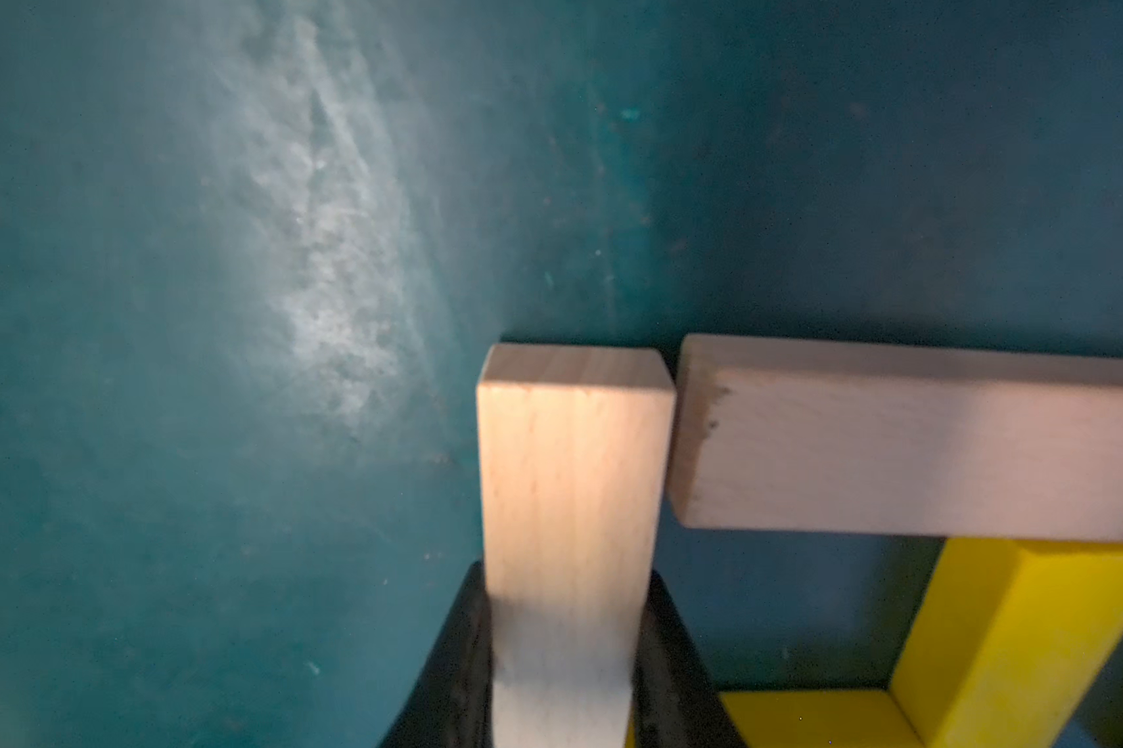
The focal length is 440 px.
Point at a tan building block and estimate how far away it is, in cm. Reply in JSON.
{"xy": [569, 479], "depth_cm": 6.6}
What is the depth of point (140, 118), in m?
0.067
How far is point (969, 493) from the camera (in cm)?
7.6
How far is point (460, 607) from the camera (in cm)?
7.2
